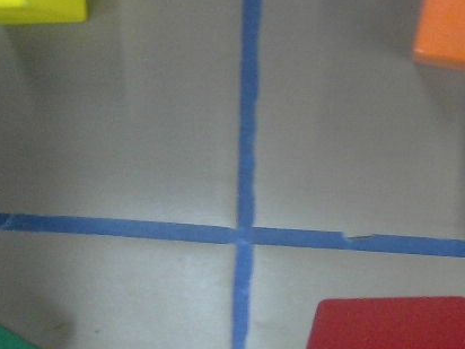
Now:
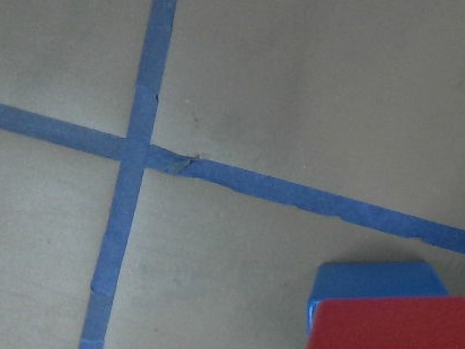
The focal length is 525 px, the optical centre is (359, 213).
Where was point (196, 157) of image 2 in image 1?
out of view
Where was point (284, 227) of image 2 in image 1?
out of view
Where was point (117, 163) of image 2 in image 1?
out of view
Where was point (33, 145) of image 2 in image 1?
out of view
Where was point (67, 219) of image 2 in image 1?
out of view
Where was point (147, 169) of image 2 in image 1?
out of view
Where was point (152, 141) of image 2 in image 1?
out of view
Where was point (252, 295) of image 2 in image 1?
out of view
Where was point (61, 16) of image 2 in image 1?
out of view
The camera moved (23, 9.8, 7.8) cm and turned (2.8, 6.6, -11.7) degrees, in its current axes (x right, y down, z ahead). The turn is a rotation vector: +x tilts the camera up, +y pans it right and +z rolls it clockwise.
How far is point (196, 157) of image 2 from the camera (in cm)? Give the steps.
Same point in image 1: out of view, so can't triangulate
Depth by eye ≈ 21.6 cm
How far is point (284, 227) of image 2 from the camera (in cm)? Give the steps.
Same point in image 1: out of view, so can't triangulate
Depth by eye ≈ 22.1 cm
